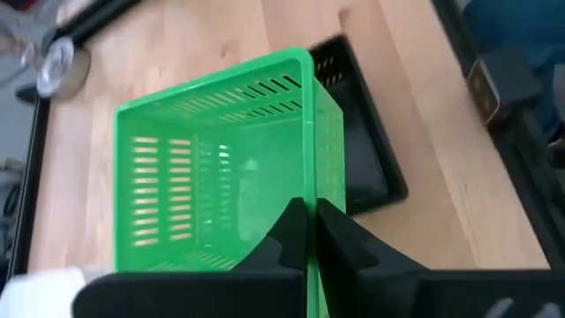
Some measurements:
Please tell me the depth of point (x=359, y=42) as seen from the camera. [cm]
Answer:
31.6 centimeters
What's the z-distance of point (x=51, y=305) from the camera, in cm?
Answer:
24.8 centimeters
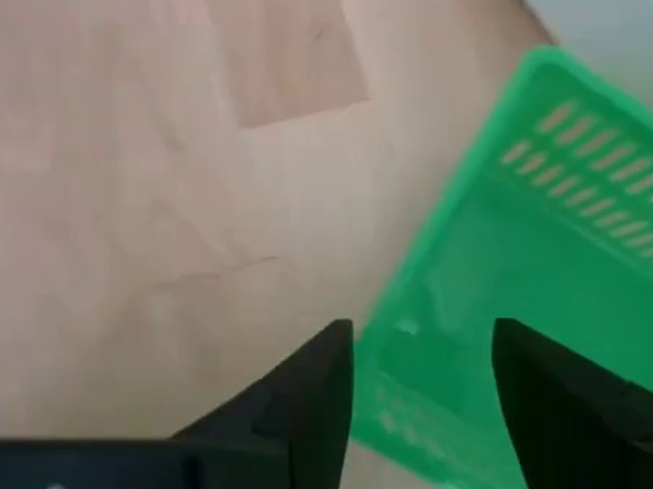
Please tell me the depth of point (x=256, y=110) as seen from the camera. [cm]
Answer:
17.3 centimeters
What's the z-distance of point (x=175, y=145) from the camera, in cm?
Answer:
17.0 centimeters
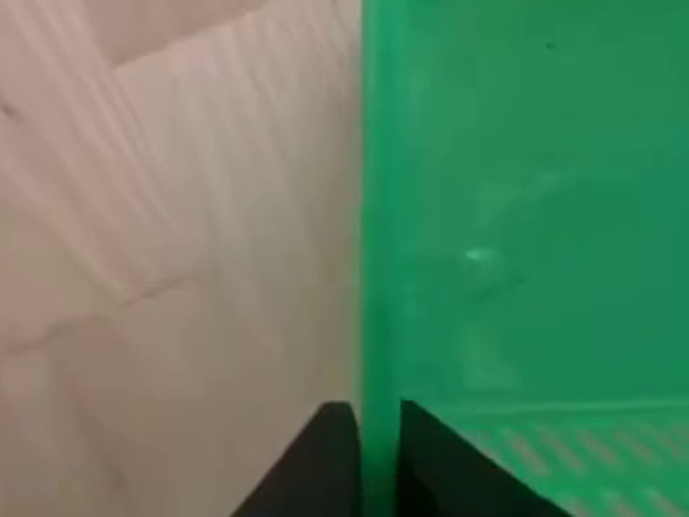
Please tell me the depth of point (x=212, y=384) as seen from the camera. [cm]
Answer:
15.3 centimeters
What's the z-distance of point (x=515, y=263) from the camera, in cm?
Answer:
16.0 centimeters
